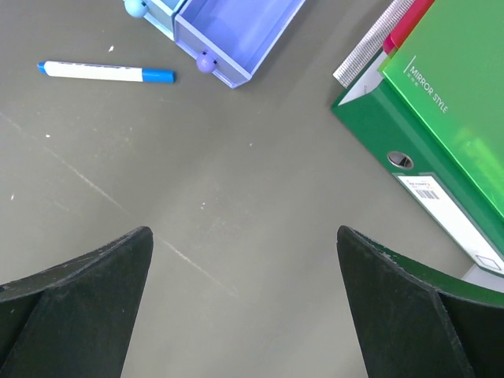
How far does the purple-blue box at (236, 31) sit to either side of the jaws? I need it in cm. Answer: It comes to 1.1 cm to the left.
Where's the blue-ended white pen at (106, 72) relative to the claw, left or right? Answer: Confirmed: left.
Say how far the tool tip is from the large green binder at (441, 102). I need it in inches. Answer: The large green binder at (441, 102) is 9.5 in away.
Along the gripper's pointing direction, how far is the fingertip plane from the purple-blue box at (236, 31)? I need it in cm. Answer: About 24.9 cm, forward only.
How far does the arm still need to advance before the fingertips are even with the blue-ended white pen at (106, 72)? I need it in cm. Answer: 19.9 cm forward.
